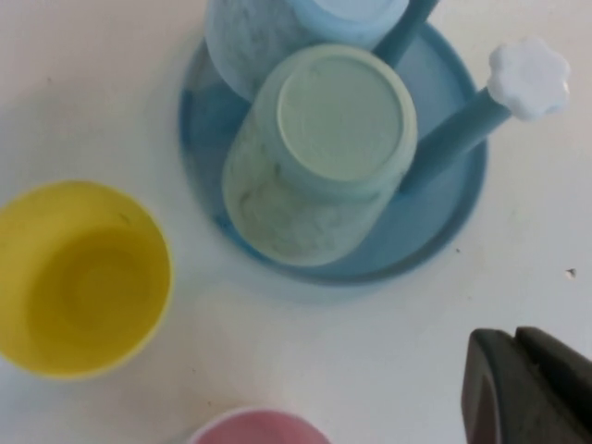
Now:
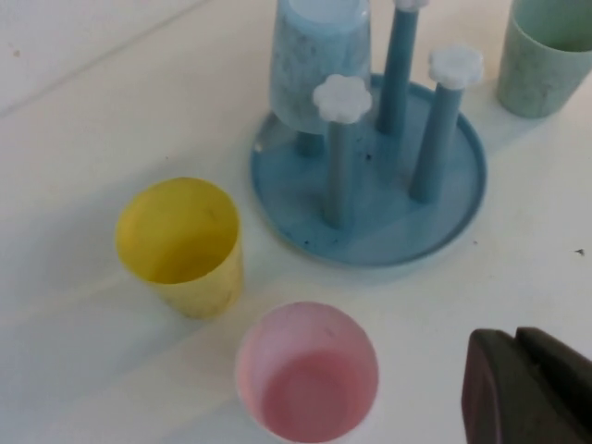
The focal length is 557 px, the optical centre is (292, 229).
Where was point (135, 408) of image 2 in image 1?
out of view
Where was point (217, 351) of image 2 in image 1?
[125, 385]
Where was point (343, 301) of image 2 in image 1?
[294, 322]
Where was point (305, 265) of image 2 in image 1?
[248, 268]
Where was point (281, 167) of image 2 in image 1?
[223, 118]
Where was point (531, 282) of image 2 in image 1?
[514, 310]
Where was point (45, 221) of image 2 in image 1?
out of view
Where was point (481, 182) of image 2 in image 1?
[476, 171]
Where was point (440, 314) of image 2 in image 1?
[408, 347]
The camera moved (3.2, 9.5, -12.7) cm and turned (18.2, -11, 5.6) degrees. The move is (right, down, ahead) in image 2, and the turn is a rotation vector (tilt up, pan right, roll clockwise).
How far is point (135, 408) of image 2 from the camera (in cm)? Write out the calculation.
In image 1: out of view, so can't triangulate
Estimated depth ≈ 38.1 cm
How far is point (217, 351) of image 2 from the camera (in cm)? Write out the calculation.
In image 1: (125, 385)
Lens distortion: small
With the camera's turn undone = (125, 385) rotated by (-18.2, 11, -5.6) degrees = (247, 605)
Shift in y = 605 - 351 = 254 px
Pixels from centre = 605 - 229 = 376 px
Depth = (focal length * move down - pixels from centre * move ahead) / shift = (557 * 9.5 - 376 * (-12.7)) / 254 = (5291.5 - (-4775.2)) / 254 = 10066.7 / 254 = 39.6 cm
